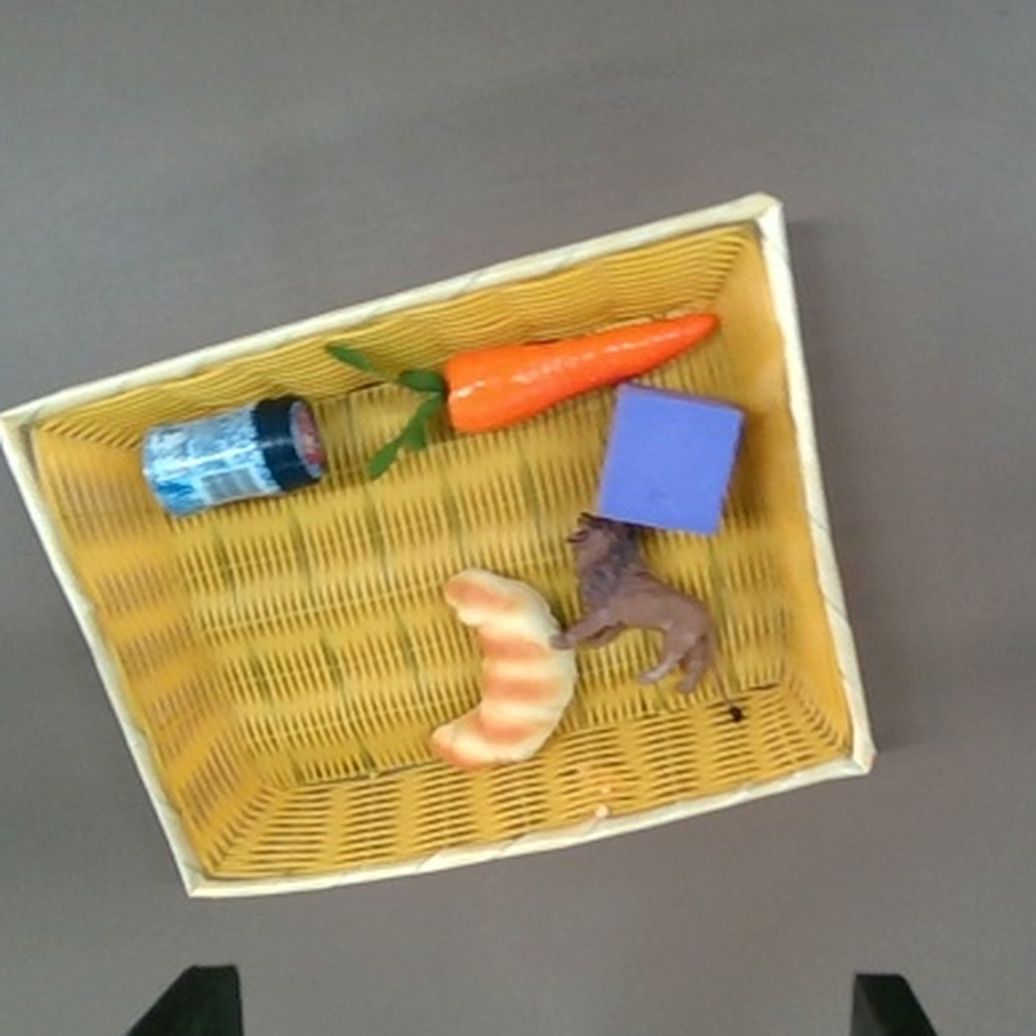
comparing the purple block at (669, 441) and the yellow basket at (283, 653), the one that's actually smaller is the purple block.
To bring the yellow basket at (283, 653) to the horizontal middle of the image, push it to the right.
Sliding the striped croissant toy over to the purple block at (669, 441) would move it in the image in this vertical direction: up.
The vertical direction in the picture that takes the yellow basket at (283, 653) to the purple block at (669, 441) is up.
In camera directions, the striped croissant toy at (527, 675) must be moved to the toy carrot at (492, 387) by 1.3 cm to the left, 14.5 cm up and 4.3 cm back.
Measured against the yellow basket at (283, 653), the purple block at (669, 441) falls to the right in the image.
